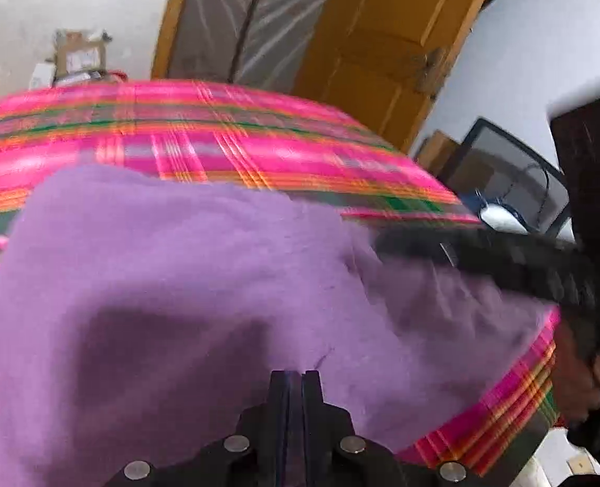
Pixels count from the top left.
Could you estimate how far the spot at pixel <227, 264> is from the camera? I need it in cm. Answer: 16.2 cm
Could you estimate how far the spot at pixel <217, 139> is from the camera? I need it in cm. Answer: 36.0 cm
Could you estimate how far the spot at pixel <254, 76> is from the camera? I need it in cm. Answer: 165.2 cm
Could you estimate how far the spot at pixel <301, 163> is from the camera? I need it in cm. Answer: 37.5 cm
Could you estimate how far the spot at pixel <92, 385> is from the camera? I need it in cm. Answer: 9.9 cm
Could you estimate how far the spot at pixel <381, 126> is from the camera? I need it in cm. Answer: 110.2 cm
